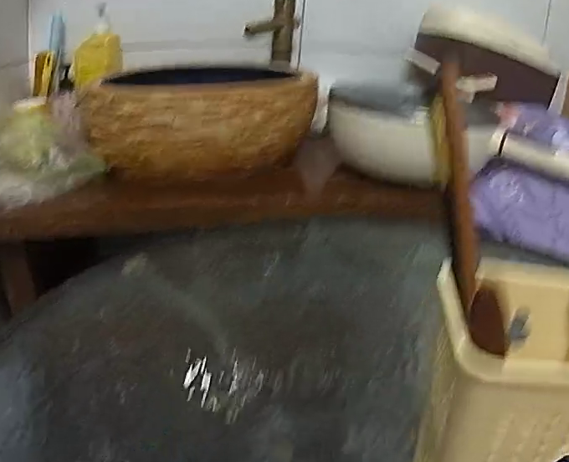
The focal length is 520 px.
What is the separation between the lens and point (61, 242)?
29.63 inches

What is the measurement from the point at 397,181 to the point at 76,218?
18.37 inches

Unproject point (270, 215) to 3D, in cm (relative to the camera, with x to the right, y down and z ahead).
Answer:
(-1.9, -2.1, 70.0)

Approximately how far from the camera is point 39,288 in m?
0.73

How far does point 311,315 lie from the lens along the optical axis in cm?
44.9

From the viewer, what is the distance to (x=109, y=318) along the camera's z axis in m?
0.44

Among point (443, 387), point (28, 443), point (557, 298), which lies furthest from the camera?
point (28, 443)

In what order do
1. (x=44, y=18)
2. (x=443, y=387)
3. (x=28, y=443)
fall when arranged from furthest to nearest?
(x=44, y=18) → (x=28, y=443) → (x=443, y=387)

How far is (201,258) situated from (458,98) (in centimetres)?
40.4

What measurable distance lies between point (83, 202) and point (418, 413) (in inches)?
21.42

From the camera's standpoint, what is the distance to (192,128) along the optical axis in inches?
26.50

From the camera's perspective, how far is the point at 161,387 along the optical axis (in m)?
0.36

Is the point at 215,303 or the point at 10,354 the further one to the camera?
the point at 215,303

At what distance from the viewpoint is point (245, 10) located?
101.0 centimetres

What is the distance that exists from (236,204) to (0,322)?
0.49 metres

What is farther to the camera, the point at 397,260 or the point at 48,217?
the point at 48,217

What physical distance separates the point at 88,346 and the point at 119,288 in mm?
95

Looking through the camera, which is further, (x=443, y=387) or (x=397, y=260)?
(x=397, y=260)

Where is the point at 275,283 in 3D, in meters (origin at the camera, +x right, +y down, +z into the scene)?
(-0.009, 0.050, 0.497)

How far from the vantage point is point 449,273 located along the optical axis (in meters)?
0.19

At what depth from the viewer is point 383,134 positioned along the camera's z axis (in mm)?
715

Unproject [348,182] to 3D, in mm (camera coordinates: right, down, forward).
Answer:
(96, -74, 775)

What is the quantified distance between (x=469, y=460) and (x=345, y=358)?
0.23 m
